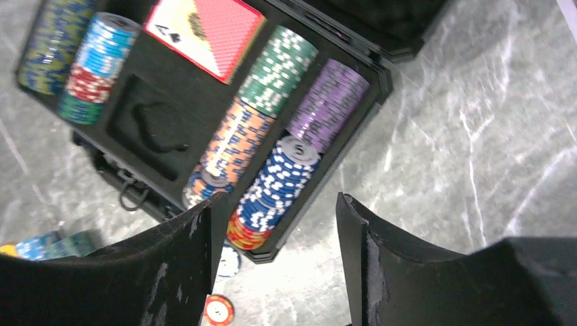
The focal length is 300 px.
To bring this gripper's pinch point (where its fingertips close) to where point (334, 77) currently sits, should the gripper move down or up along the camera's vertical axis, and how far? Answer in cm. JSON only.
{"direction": "up", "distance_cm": 8.4}

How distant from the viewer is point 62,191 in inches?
14.83

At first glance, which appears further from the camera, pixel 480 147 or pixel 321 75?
pixel 480 147

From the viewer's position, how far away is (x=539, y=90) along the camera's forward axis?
0.26 meters

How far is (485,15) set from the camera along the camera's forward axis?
26.2cm

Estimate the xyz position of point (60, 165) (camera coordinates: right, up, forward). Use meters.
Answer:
(-0.298, -0.005, 0.372)

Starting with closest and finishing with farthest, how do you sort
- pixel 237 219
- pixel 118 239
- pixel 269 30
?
pixel 269 30 < pixel 237 219 < pixel 118 239

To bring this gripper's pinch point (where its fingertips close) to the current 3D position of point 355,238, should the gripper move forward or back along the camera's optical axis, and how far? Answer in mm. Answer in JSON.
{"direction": "back", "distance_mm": 47}

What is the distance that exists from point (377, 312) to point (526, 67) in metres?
0.29

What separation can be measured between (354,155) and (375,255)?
0.23m

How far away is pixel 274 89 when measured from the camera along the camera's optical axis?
0.791 feet

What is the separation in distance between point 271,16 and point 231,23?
1.34 inches

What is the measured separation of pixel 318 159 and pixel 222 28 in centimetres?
13.6

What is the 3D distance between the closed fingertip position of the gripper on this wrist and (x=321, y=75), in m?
0.13

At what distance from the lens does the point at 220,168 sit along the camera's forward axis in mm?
257

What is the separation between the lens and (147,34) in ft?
0.88

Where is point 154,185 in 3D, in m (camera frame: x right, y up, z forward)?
(-0.136, -0.023, 0.287)

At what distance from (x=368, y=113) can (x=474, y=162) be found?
124 millimetres

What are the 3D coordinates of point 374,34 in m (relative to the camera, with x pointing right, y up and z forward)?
(0.064, 0.101, 0.233)

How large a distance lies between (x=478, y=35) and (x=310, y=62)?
15.9cm

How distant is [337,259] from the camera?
318 millimetres

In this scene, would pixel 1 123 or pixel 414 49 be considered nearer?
pixel 414 49

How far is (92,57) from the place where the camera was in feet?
0.88

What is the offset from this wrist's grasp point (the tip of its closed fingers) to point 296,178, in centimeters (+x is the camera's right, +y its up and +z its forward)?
(0.8, 0.5, 10.1)

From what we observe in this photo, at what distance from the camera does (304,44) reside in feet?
0.76

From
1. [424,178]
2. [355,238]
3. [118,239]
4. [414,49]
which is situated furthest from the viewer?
[118,239]

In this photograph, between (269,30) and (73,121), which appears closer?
(269,30)
